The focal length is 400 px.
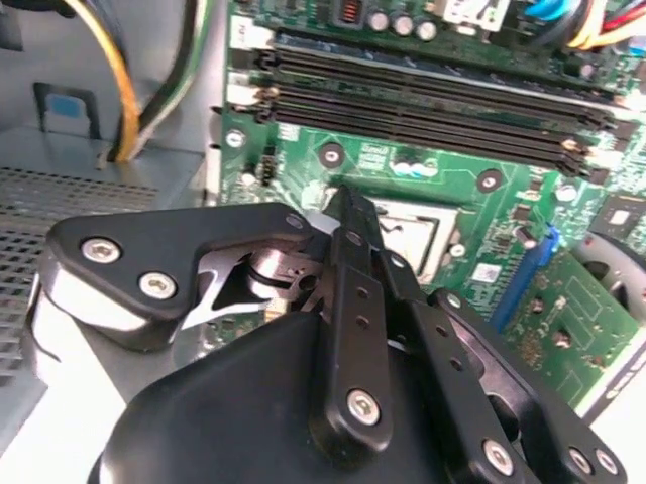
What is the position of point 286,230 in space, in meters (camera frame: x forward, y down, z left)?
(0.111, -0.002, 0.010)

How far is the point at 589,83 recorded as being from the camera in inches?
6.44

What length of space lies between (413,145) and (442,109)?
1.9cm

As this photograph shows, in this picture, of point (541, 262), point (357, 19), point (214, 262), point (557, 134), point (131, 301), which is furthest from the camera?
point (541, 262)

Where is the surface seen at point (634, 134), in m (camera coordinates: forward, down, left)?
(0.176, -0.046, -0.139)

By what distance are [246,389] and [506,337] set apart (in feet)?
0.630

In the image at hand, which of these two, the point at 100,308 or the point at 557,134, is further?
the point at 557,134

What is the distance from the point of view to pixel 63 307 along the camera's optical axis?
0.069m

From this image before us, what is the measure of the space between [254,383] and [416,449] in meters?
0.031

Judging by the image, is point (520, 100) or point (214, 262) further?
point (520, 100)

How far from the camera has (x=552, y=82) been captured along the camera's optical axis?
162mm

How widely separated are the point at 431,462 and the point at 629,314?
124 millimetres

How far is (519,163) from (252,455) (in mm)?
169

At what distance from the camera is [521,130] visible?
0.170 m

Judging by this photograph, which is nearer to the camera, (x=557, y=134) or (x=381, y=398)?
(x=381, y=398)

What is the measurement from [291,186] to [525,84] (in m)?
0.104

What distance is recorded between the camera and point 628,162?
0.183m

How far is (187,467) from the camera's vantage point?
5.2 centimetres

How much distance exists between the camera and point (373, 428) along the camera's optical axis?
0.062 m

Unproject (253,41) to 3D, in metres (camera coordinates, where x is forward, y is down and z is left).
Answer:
(0.137, -0.068, 0.023)

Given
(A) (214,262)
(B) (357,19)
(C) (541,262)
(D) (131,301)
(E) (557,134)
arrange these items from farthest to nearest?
(C) (541,262) → (E) (557,134) → (B) (357,19) → (A) (214,262) → (D) (131,301)

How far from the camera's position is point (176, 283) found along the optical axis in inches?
2.93

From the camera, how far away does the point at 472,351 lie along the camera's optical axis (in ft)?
0.363
